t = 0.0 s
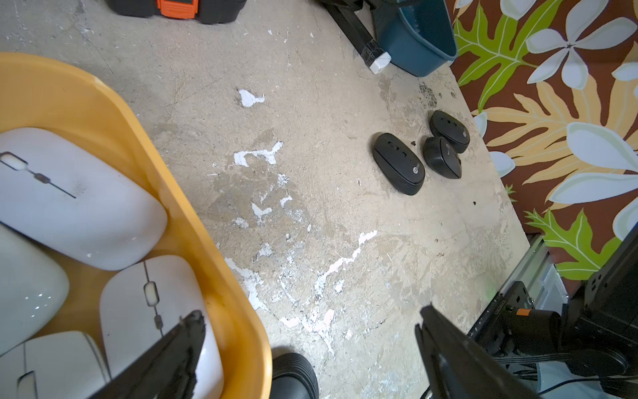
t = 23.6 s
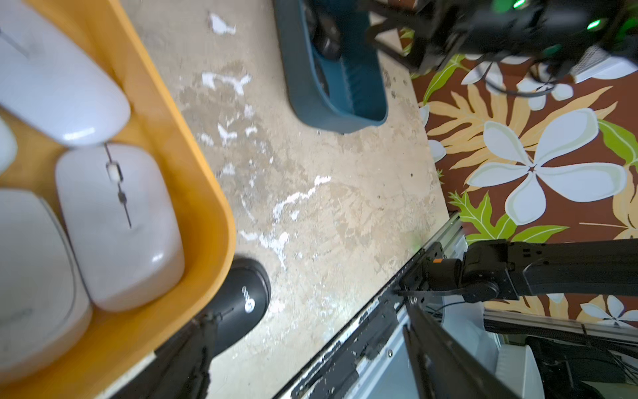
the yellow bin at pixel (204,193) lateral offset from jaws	Left by 8.3 centimeters
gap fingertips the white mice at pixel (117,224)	14.5 centimeters
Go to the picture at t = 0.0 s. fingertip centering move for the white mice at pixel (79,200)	Left by 15.3 centimeters, up by 2.0 centimeters
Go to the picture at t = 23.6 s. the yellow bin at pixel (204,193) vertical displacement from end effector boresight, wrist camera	Up by 1.5 centimeters
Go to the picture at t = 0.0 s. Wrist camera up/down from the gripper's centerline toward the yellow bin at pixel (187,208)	Up
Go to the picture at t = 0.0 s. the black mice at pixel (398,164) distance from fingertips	26.8 centimeters
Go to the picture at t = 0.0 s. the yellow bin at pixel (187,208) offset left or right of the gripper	Left by 8.1 centimeters
